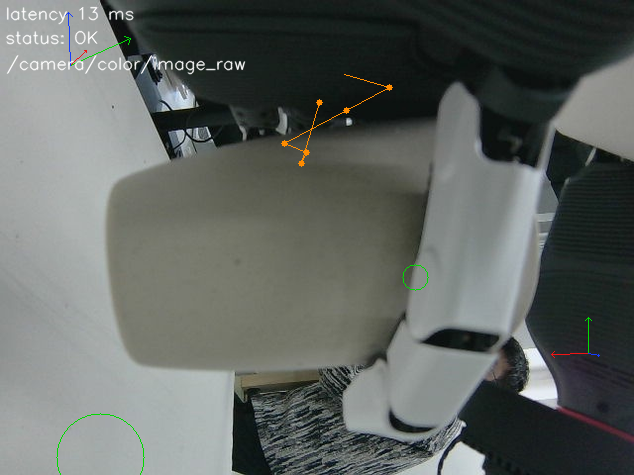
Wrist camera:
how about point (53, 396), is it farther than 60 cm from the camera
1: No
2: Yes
1

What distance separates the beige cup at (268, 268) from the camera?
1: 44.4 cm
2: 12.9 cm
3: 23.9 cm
2

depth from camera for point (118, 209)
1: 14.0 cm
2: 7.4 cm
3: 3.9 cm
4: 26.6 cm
1

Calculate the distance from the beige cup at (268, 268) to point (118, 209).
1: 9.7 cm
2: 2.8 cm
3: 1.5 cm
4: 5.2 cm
4

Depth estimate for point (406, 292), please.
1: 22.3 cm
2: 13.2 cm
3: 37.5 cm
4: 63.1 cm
2

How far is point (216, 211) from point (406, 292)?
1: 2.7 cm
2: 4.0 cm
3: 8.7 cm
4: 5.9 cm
4

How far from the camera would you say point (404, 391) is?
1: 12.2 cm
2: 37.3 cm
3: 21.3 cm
1

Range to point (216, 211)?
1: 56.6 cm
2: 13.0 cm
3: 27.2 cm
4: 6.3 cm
2

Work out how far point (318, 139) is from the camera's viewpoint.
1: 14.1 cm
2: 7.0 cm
1

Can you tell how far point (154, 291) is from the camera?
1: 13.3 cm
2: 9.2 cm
1

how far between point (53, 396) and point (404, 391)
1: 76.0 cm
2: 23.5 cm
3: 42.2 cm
3

